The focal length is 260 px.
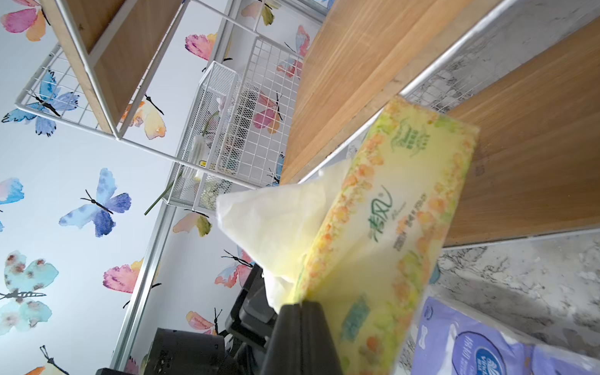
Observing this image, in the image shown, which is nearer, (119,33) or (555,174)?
(119,33)

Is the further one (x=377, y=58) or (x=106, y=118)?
(x=106, y=118)

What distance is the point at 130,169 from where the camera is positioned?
23.14 inches

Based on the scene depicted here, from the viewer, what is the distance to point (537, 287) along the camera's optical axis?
0.862 ft

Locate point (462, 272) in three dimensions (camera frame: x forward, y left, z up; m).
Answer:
(0.333, -0.204, -0.098)

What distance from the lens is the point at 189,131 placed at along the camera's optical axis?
22.40 inches

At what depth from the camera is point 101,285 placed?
561 millimetres

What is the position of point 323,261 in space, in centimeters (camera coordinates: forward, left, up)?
(9.4, -0.8, -2.4)

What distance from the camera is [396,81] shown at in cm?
12.6

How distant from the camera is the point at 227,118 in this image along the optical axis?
0.481 metres

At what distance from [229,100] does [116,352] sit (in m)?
0.528

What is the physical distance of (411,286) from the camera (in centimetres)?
9.2

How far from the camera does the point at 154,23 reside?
0.742 ft

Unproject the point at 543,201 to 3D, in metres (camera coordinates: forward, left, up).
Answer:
(0.262, -0.242, -0.012)

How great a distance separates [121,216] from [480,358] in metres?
0.668

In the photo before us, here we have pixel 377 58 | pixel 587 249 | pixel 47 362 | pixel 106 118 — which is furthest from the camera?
pixel 47 362

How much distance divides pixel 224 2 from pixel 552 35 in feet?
2.164

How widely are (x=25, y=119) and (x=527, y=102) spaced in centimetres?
87.2

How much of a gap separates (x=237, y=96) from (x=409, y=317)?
18.75 inches

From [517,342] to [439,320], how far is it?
2.66 inches

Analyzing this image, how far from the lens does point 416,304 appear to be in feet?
0.297

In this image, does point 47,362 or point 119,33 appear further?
point 47,362

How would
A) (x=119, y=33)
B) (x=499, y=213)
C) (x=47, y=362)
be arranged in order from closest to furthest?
(x=119, y=33)
(x=499, y=213)
(x=47, y=362)
